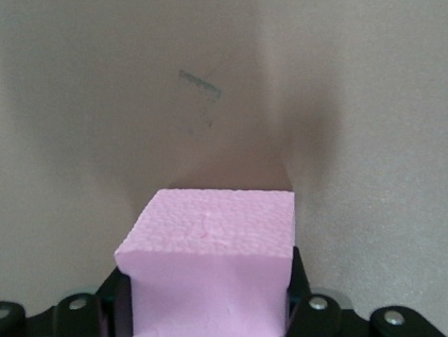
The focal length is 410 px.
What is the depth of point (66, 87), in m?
0.181
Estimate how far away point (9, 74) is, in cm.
18.3
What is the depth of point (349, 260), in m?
0.180
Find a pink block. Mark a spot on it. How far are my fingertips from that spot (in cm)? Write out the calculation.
Where the fingertips would meet: at (213, 282), depth ≈ 16.4 cm
Pink block: at (206, 254), depth ≈ 12.5 cm
Ahead = object depth - fingertip depth = 12.5 - 16.4 = -3.9 cm
Right of the fingertips ≈ 0.0 cm
Down from the fingertips ≈ -2.3 cm
Straight-line distance = √(ahead² + right² + down²) = √((-3.9)² + 0.0² + (-2.3)²) = 4.5 cm
